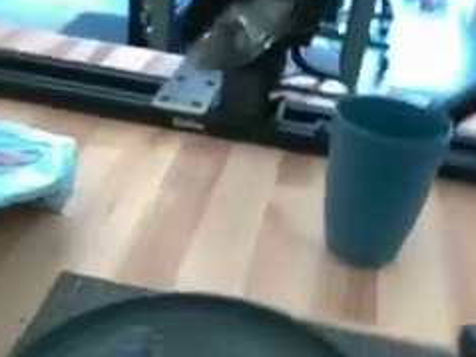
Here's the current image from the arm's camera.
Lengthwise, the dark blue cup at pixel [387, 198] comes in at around 11.7 centimeters.
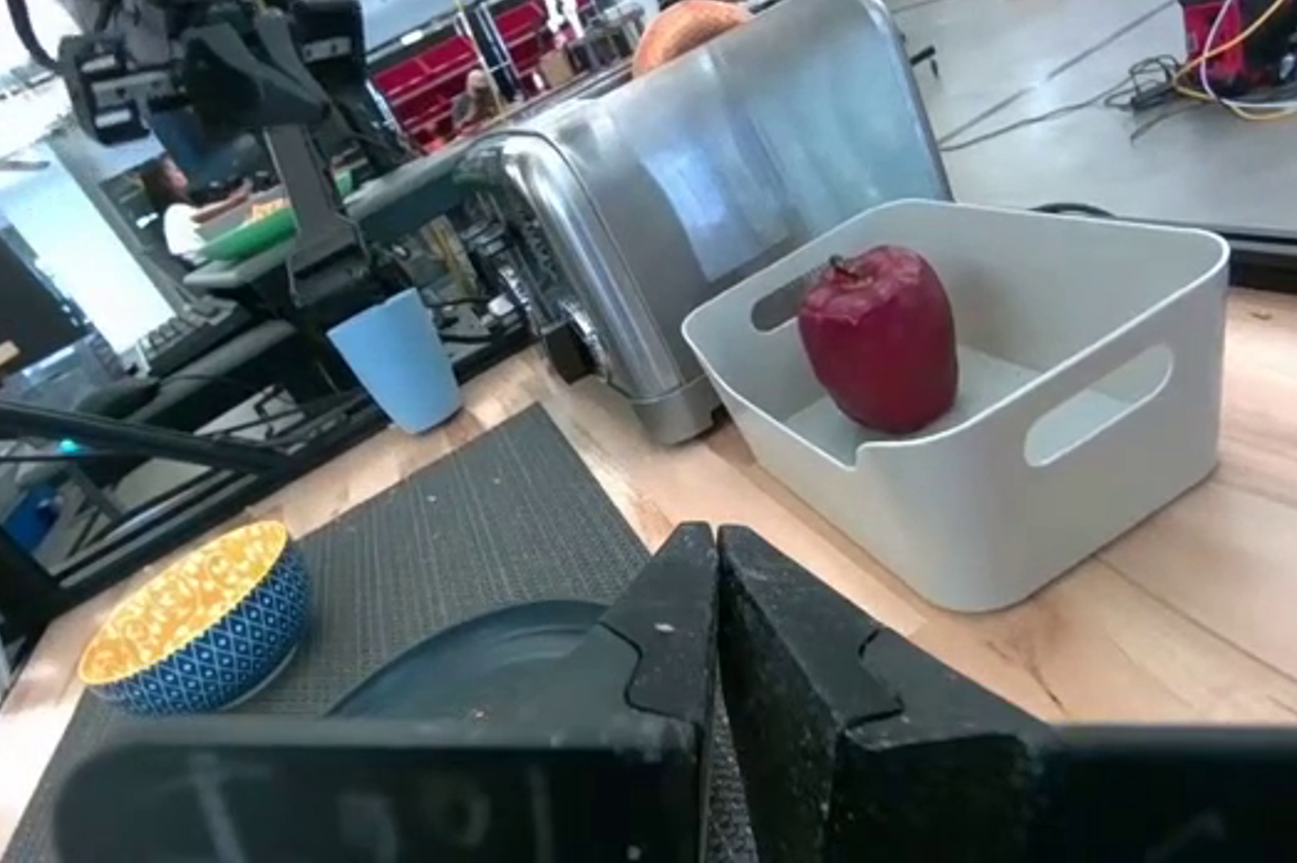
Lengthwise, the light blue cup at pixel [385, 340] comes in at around 11.0 centimeters.
